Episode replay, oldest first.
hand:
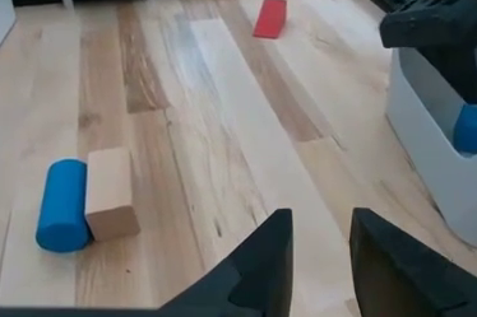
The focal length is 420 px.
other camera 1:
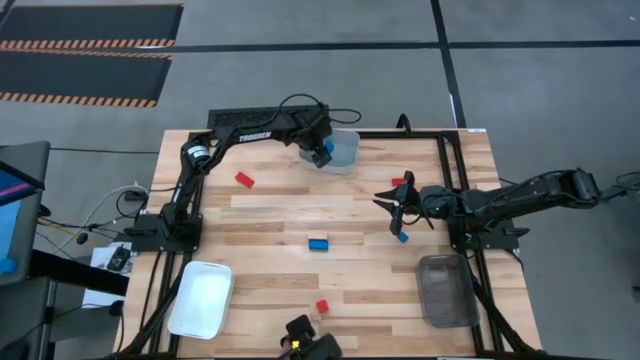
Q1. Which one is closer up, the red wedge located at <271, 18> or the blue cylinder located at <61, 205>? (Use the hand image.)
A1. the blue cylinder

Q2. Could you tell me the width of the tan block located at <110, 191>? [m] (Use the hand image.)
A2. 0.031 m

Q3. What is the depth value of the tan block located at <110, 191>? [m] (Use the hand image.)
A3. 0.273 m

